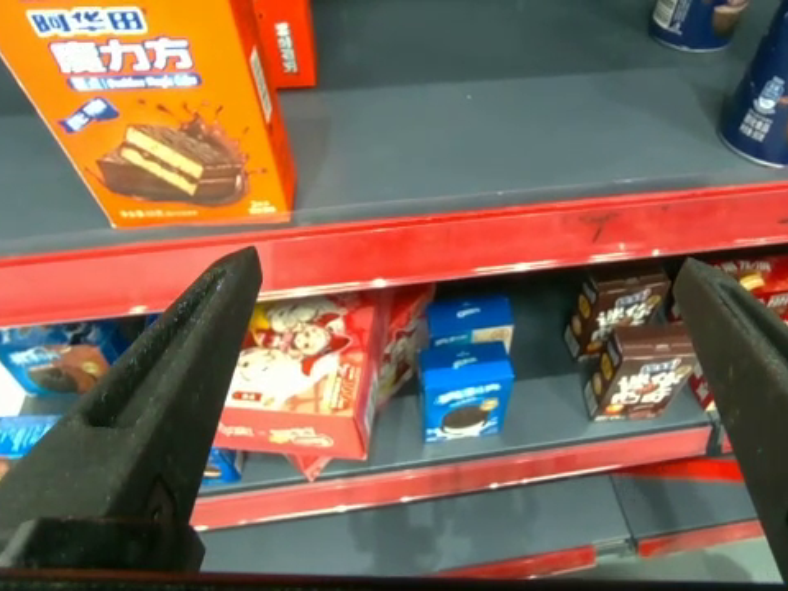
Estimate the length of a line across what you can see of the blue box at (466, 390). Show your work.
Actual span ≈ 9.7 cm
Opposite edges: (422, 395), (510, 387)
Span in the image = sqrt((510 - 422)^2 + (395 - 387)^2) = 88 px
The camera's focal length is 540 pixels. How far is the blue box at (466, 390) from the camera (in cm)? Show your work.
Depth = focal length * actual span / span in the image = 540 * 9.7 / 88 = 59.5 cm
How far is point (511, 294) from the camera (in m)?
0.798
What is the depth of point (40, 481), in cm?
7.1
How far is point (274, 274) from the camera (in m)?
0.312
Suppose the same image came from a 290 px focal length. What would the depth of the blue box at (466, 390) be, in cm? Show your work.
Depth = focal length * actual span / span in the image = 290 * 9.7 / 88 = 32.0 cm
